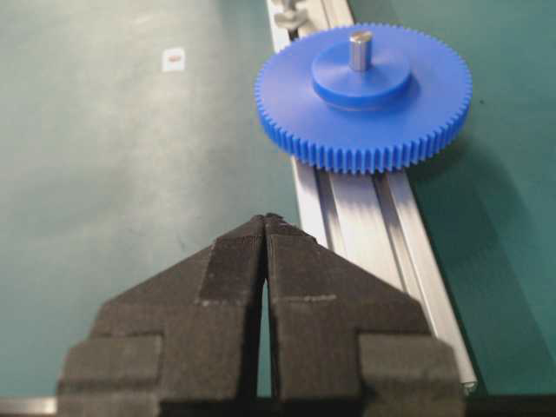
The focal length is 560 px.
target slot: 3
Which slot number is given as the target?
Slot 3

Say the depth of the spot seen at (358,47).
301 mm

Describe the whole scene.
A blue plastic gear sits on a metal rail, with a short metal shaft sticking up through its center. The rail lies on a dark green surface, and a small pale marker with a reddish spot is off to the left. Dark gripper fingers reach in from the bottom of the view.

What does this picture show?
It shows a dark robot gripper in front of a blue toothed gear mounted on a silver metal rail over a green surface.

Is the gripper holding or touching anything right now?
No, the gripper doesn't appear to be holding or touching anything.

